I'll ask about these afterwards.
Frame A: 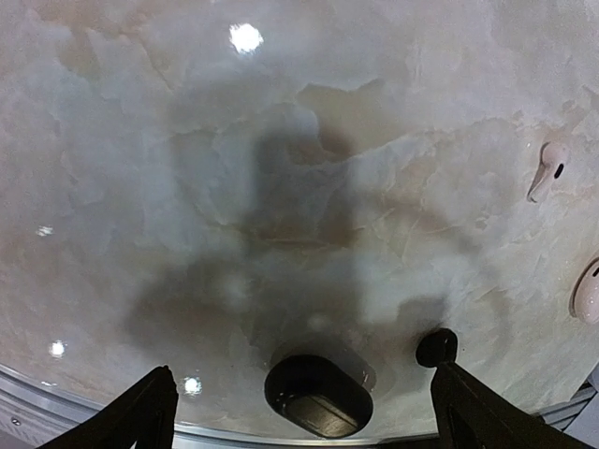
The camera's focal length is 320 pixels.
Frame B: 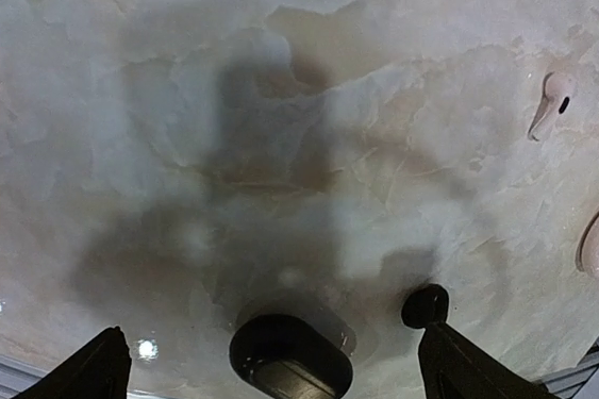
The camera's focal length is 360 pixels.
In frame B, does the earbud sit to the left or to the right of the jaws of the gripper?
right
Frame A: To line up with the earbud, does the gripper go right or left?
right
